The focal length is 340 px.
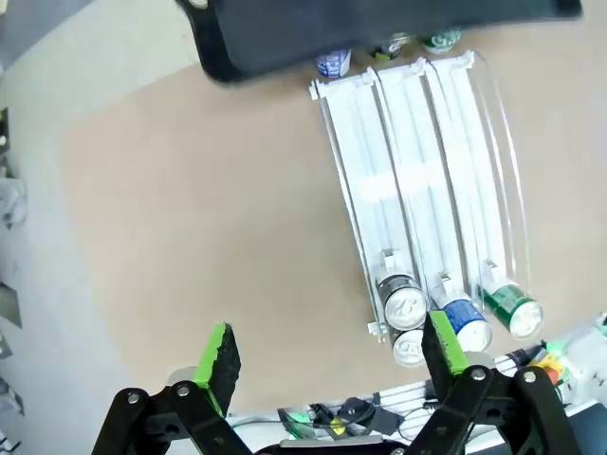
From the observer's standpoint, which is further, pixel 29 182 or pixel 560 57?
pixel 29 182

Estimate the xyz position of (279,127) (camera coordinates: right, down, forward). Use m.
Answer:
(-0.034, -0.151, 0.478)

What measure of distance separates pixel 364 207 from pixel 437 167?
12.1 cm

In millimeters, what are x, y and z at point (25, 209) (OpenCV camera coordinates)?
(-1630, -137, 1544)

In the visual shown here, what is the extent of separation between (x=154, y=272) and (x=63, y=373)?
2007 mm

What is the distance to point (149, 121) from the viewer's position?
497 millimetres

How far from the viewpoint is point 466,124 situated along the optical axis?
0.44 m

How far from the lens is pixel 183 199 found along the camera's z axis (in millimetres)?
513

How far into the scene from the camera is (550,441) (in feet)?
0.21

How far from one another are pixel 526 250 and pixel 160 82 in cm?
64.5

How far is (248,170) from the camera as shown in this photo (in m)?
0.49

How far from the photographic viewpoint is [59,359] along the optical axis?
5.666ft

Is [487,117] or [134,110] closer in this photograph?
[487,117]

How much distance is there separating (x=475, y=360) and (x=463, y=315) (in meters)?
0.30

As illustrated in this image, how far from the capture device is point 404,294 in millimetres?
377

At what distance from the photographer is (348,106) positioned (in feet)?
1.49

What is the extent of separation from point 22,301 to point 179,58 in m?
1.82

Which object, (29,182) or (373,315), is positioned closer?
(373,315)

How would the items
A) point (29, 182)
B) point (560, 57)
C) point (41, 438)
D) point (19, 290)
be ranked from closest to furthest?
point (560, 57), point (29, 182), point (19, 290), point (41, 438)

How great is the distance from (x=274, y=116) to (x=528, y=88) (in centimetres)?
40.3

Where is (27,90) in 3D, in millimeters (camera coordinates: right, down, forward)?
(-1621, -836, 1427)

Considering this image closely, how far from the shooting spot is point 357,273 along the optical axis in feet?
1.66

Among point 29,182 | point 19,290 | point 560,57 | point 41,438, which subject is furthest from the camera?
point 41,438
